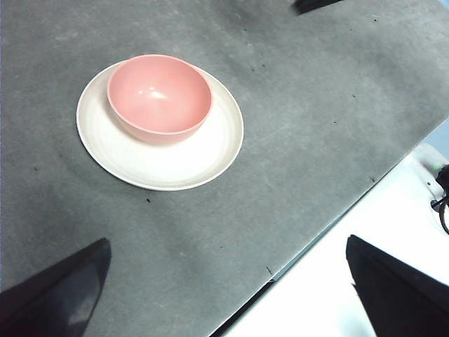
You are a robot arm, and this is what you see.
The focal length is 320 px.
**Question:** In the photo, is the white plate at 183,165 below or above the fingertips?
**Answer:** above

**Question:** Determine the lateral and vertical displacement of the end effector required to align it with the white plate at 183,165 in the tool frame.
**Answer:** 5.9 cm left, 6.3 cm down

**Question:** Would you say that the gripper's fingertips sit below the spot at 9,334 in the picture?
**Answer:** no

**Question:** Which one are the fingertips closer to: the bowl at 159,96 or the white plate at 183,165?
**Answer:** white plate

